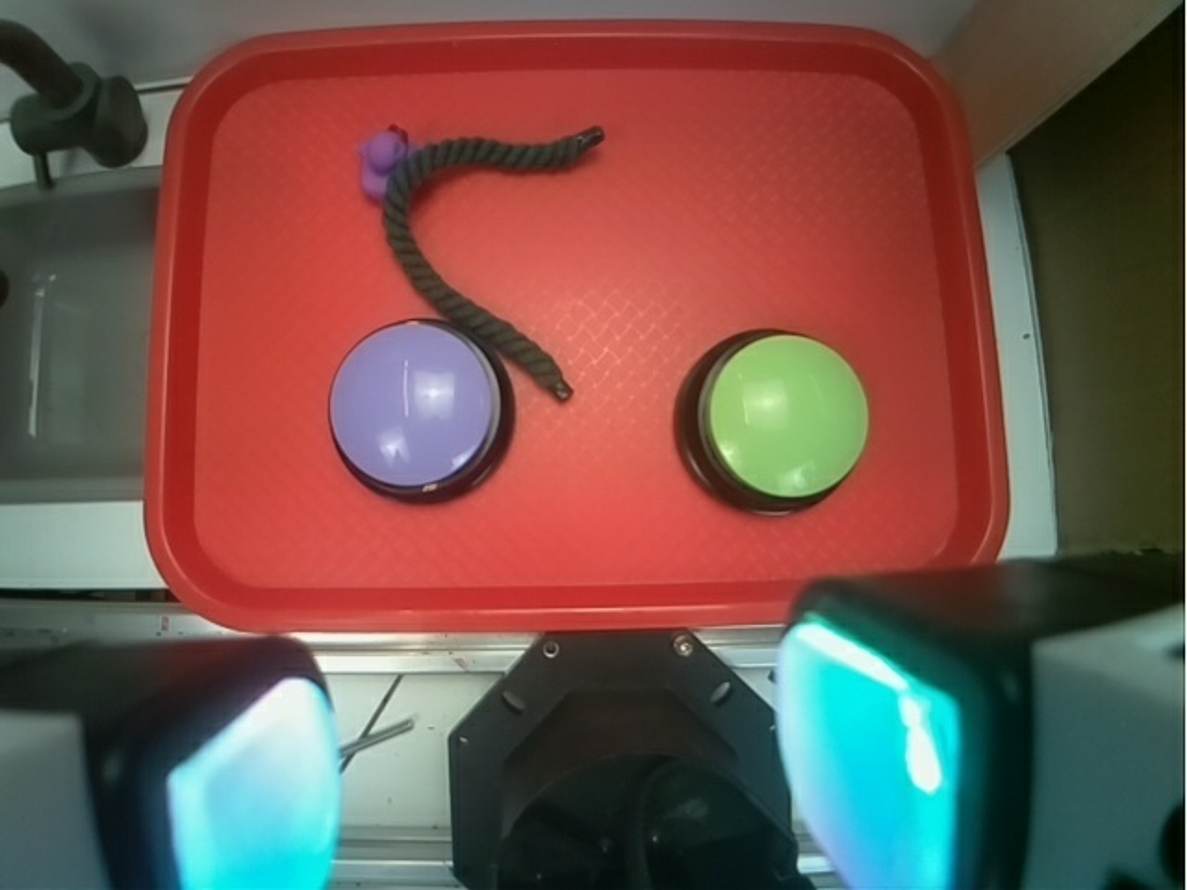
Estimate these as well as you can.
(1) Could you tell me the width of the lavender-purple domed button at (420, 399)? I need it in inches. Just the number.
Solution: 3
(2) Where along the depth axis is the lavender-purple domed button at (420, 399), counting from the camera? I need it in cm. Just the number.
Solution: 26
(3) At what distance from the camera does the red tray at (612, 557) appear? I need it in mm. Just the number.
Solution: 286
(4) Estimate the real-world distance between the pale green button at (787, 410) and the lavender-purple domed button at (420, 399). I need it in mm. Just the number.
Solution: 156
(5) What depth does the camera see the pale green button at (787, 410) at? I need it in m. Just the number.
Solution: 0.26
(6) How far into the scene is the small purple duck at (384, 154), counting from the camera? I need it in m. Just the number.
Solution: 0.29
